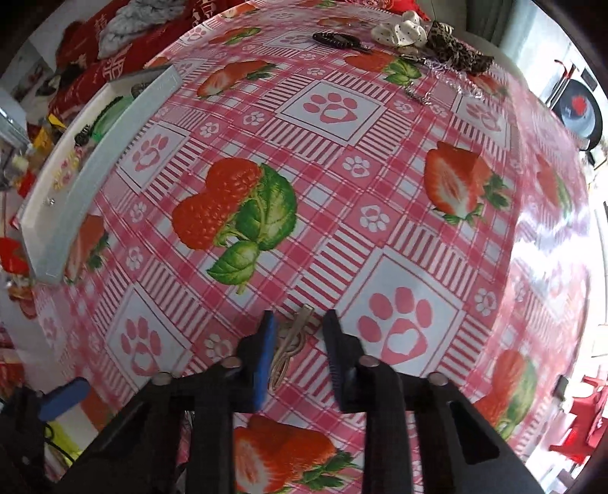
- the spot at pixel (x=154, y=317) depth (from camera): 14 centimeters.
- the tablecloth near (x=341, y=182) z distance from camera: 15 centimeters.
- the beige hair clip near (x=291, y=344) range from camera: 13 centimeters.
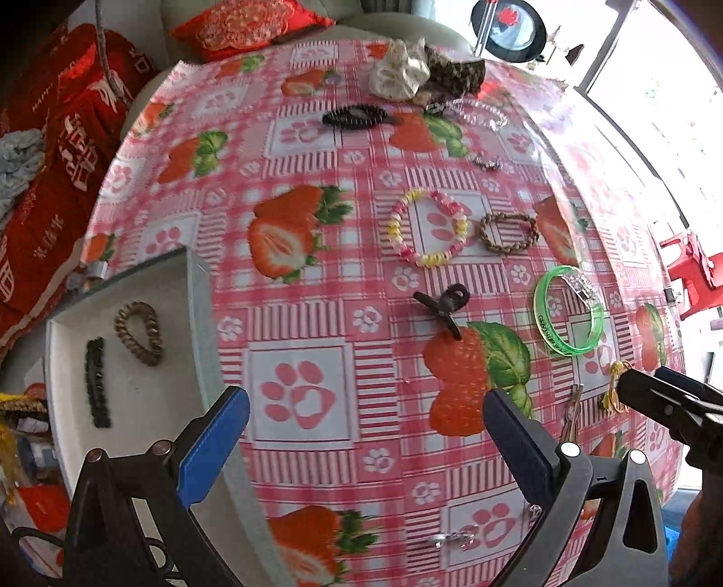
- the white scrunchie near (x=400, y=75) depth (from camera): 23 centimeters.
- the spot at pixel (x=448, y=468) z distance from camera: 16 centimeters.
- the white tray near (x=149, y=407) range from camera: 16 centimeters.
